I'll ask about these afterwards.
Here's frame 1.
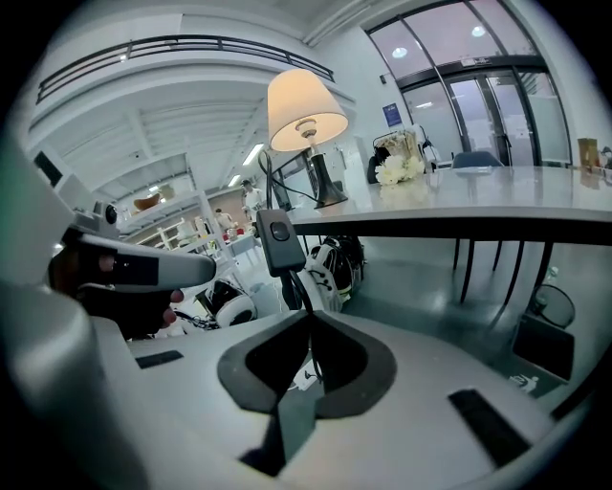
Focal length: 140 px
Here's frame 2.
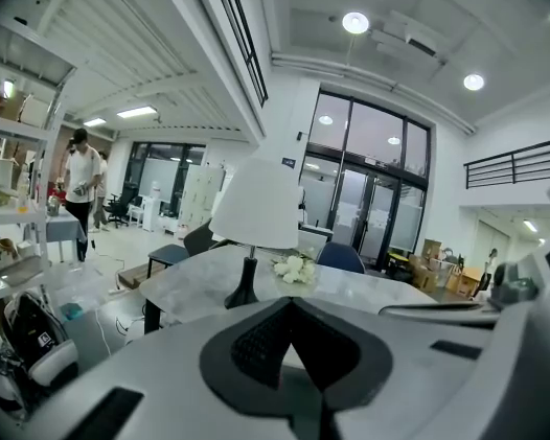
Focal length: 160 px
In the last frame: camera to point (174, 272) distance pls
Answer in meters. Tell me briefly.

0.47m, roughly.

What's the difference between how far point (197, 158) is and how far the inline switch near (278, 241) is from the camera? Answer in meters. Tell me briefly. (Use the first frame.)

2.59m, approximately.

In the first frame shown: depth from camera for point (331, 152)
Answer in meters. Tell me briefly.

3.10m, roughly.

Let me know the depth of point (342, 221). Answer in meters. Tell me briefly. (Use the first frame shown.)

0.21m.

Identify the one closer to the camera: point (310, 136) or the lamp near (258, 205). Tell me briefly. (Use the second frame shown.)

That would be the lamp near (258, 205).

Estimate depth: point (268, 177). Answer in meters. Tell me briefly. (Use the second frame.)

0.32m.

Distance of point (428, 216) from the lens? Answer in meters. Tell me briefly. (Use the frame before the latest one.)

I'd say 0.12m.

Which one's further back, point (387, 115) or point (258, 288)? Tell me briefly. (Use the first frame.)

Point (387, 115) lies farther out.

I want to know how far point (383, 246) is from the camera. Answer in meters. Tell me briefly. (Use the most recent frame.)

I'd say 3.44m.

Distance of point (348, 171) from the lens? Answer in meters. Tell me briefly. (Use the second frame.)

About 3.49m.

